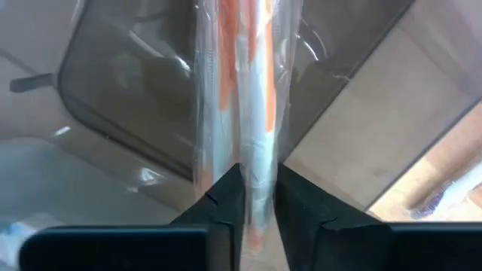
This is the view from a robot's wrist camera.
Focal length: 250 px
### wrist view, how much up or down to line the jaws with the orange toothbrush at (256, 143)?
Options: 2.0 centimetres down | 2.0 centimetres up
2.0 centimetres up

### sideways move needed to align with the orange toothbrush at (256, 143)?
0.4 centimetres left

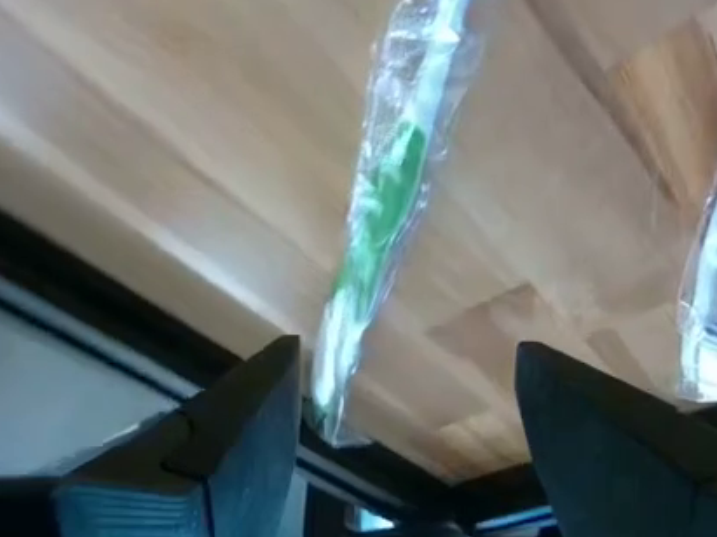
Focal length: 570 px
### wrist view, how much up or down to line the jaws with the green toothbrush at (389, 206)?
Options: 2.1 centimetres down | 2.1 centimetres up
2.1 centimetres up

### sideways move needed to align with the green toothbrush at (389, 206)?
0.3 centimetres left

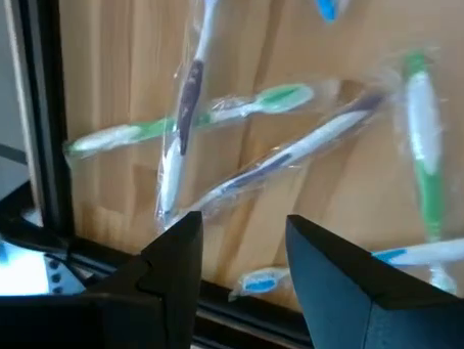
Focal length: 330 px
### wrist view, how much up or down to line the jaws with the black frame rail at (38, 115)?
1.0 centimetres up

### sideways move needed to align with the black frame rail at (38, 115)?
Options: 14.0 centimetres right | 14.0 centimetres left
14.0 centimetres left

